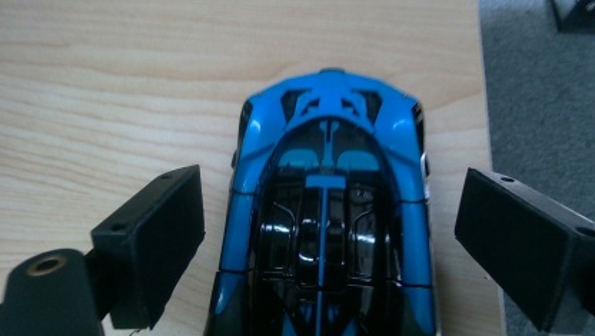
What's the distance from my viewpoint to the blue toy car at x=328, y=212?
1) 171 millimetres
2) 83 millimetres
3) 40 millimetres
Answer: 2
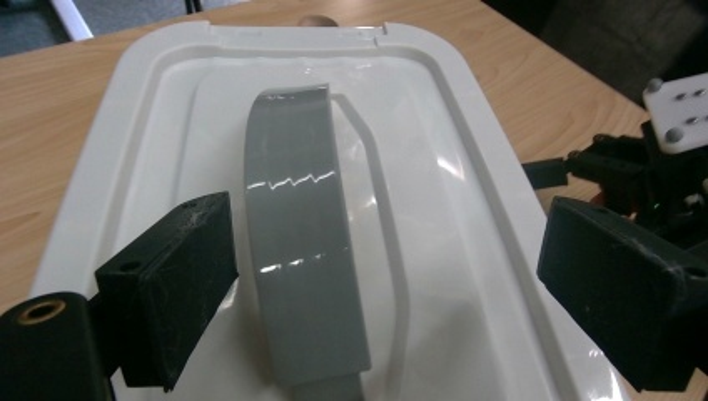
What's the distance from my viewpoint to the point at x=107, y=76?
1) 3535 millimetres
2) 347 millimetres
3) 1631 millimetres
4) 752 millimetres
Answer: 2
